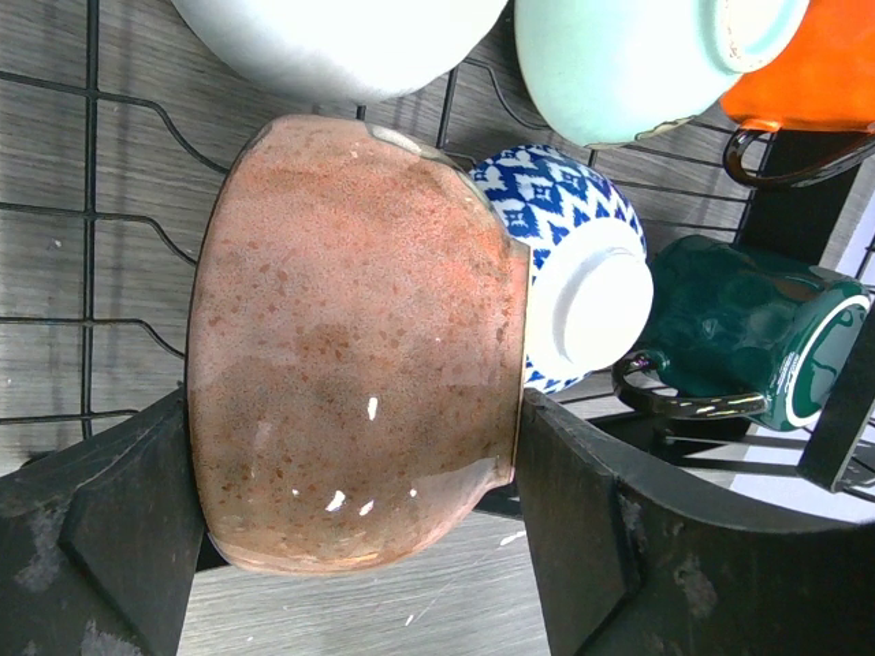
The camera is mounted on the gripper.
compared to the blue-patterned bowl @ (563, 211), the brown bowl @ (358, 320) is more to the left in this shot.
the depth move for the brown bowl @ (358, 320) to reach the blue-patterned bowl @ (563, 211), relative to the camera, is farther
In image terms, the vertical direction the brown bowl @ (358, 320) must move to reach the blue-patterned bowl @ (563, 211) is up.
